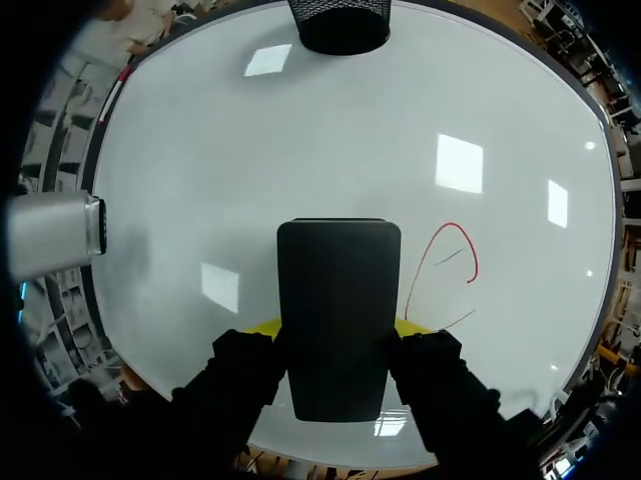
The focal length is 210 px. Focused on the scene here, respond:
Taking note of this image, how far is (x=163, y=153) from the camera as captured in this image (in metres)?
0.15

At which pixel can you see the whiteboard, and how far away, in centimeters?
(249, 150), 13.8 centimeters

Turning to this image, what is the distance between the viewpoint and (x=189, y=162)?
0.476 ft

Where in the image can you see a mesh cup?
[342, 25]

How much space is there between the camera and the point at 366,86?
124 millimetres

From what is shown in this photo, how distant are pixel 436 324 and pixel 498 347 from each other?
0.262 feet

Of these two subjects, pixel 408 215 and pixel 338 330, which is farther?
pixel 408 215

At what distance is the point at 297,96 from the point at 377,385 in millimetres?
192

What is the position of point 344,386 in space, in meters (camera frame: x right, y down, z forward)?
(0.005, 0.071, 0.084)

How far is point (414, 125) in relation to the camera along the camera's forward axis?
0.403 ft

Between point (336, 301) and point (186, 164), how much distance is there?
17.2 cm

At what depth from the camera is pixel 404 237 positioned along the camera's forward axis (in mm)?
130

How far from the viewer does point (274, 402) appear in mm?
157

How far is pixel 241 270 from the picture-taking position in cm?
14.6

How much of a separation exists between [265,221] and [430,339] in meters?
0.12

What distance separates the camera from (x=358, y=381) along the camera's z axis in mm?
84

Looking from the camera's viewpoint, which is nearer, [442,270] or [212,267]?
[442,270]

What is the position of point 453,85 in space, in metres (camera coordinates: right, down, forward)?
(0.097, -0.125, 0.114)
